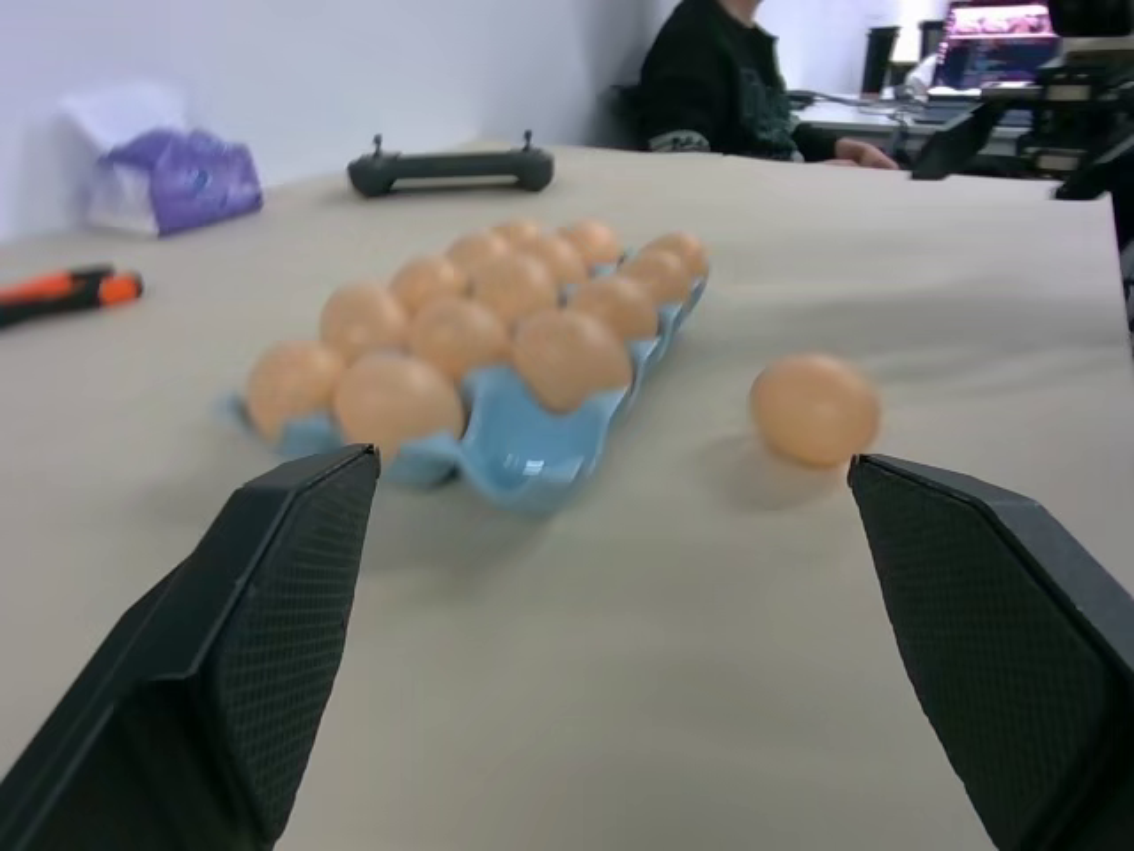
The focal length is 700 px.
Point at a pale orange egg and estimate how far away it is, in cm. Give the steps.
Pixel: (293, 380)
Endpoints: (247, 409), (338, 355)
Size in the image = √((338 − 247)² + (409 − 355)²) = 106 px
True size ≈ 3.7 cm
Depth = focal length × true size ÷ size in the image = 700 × 3.7 ÷ 106 = 24.4 cm
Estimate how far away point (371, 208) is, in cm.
66.3
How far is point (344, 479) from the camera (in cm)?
8.9
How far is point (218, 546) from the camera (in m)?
0.068
